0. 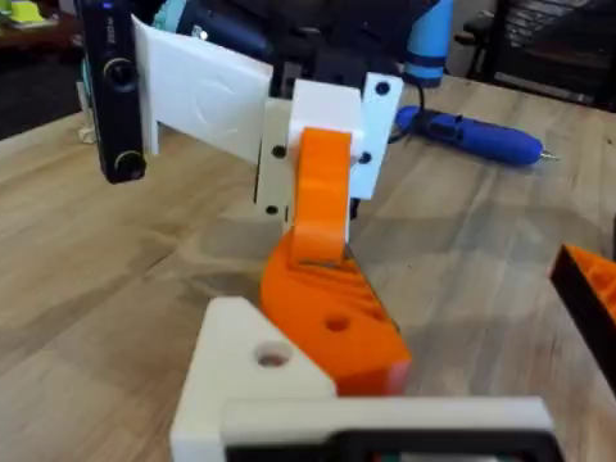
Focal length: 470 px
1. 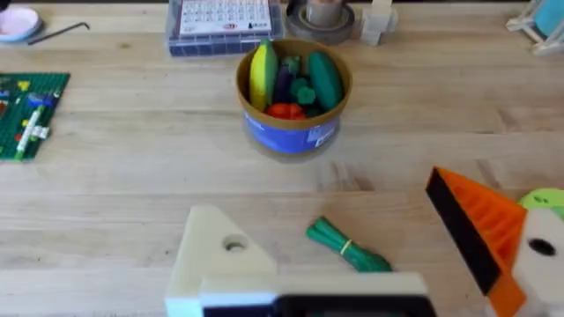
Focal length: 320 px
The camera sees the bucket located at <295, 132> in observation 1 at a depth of 362mm.
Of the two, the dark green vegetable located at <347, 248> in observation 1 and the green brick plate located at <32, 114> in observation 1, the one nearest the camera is the dark green vegetable.
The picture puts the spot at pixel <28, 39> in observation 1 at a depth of 562mm.
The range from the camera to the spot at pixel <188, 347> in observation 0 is 355mm.
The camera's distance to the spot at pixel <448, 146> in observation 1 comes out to 447mm.
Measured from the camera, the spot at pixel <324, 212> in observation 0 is 171mm away.
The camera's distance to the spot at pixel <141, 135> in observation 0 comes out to 324mm.
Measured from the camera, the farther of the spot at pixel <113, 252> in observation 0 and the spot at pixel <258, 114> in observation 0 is the spot at pixel <113, 252> in observation 0.
